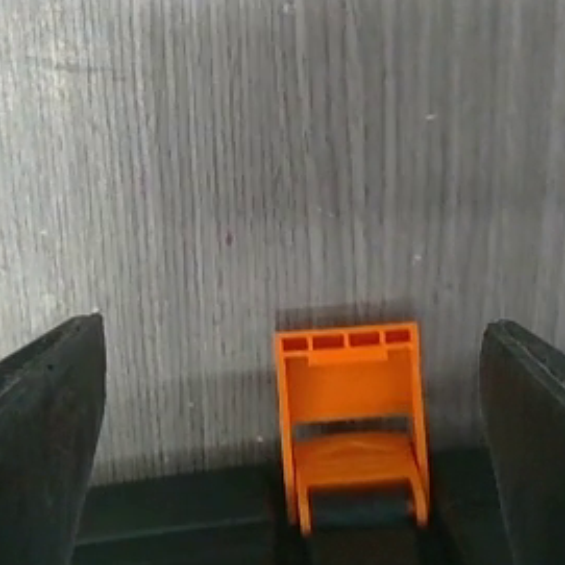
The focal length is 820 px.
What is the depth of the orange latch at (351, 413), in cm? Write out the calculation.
Real size ≈ 4.0 cm
Opposite edges: (345, 327), (357, 489)
Size in the image = √((357 - 345)² + (489 - 327)²) = 162 px
Distance = focal length · real size / size in the image = 820 · 4.0 / 162 = 20.2 cm
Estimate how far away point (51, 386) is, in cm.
11.7
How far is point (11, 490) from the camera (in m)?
0.102
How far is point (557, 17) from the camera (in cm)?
19.1
